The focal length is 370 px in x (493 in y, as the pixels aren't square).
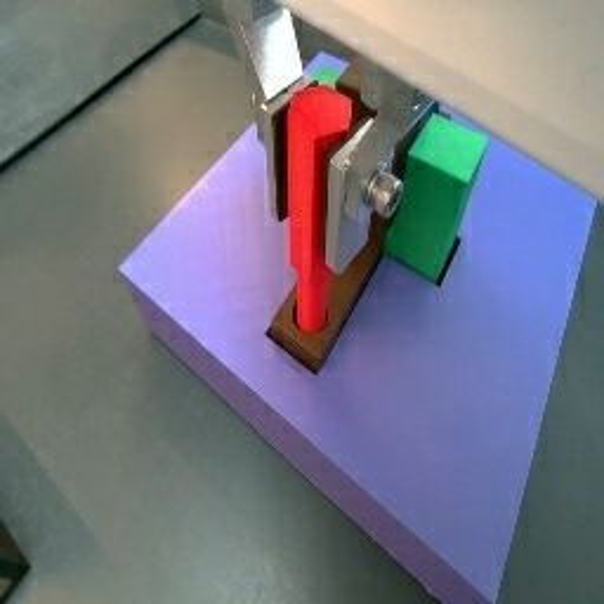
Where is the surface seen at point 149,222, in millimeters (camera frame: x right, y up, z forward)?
(-126, 51, 318)

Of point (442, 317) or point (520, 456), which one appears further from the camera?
point (442, 317)

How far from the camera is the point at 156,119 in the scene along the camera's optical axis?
1.267 feet

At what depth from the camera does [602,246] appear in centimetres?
28.7

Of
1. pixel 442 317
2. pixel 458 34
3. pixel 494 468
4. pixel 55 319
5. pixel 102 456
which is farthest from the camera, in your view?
pixel 55 319

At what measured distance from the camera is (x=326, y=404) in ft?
0.594

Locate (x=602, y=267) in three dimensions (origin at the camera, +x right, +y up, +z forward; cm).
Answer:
(23.5, 1.9, 27.9)

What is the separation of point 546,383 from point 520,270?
5.5 centimetres

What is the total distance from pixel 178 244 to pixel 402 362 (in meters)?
0.145

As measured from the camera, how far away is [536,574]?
192 mm

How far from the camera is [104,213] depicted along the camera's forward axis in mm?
326

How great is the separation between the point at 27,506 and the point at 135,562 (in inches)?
2.96

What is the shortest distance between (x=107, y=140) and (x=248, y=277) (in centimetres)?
25.3

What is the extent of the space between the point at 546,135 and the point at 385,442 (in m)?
0.131

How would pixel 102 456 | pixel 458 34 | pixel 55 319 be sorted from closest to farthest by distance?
1. pixel 458 34
2. pixel 102 456
3. pixel 55 319

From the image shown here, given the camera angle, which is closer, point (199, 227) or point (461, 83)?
point (461, 83)

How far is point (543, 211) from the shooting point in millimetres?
232

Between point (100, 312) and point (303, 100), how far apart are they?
0.729 ft

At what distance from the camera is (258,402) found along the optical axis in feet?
0.632

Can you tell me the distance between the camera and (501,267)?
21.4 cm

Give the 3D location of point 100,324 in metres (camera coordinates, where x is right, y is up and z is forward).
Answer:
(-0.145, -0.013, 0.273)

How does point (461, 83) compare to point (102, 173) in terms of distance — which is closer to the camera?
point (461, 83)

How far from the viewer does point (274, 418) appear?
19.0 cm
